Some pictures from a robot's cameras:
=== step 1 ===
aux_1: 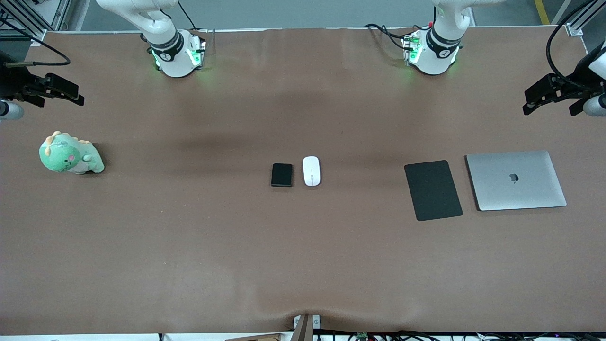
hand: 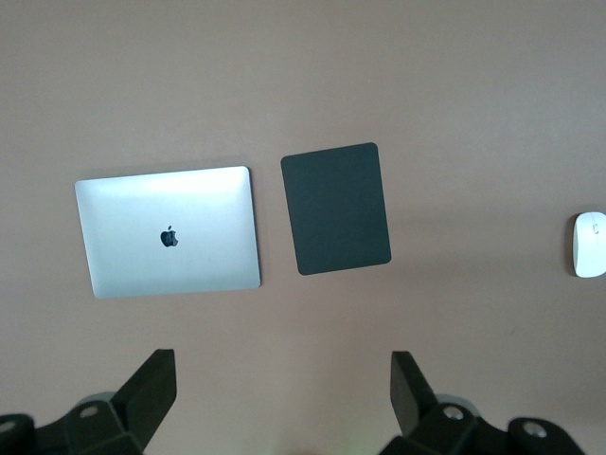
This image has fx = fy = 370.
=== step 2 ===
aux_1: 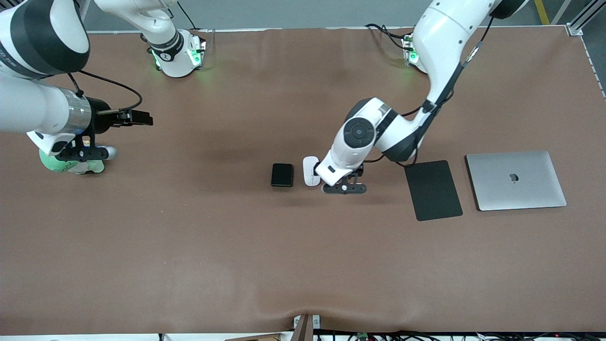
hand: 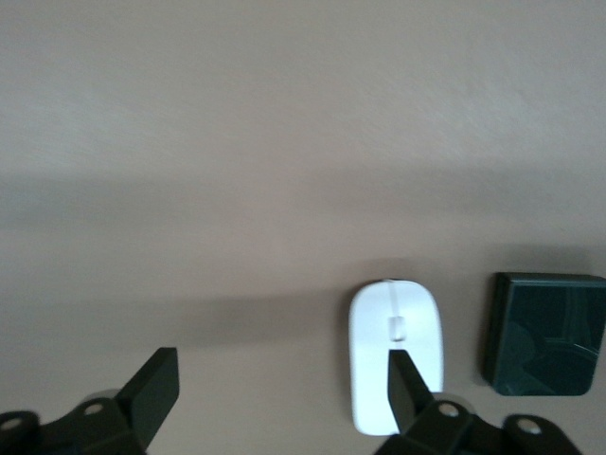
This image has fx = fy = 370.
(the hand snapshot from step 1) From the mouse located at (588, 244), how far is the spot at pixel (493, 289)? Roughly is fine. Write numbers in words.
Seventeen centimetres.
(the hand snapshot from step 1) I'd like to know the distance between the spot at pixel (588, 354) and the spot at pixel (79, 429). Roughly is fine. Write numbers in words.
Eighty-two centimetres.
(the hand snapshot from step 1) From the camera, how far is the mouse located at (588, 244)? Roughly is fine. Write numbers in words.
Sixty-one centimetres.
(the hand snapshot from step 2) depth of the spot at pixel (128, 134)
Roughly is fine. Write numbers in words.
Twenty-one centimetres.
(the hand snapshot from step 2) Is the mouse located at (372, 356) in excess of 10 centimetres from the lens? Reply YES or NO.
YES.
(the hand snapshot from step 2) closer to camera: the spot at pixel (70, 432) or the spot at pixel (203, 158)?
The spot at pixel (70, 432).
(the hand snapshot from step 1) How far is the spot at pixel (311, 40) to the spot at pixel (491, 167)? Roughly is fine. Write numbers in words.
Thirty-seven centimetres.
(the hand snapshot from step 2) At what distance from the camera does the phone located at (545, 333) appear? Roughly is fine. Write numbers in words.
Twenty-four centimetres.
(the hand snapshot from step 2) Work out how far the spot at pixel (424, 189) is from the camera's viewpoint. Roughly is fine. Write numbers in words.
Twenty-three centimetres.
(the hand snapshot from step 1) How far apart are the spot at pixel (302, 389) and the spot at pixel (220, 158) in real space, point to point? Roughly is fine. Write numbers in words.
Forty-five centimetres.
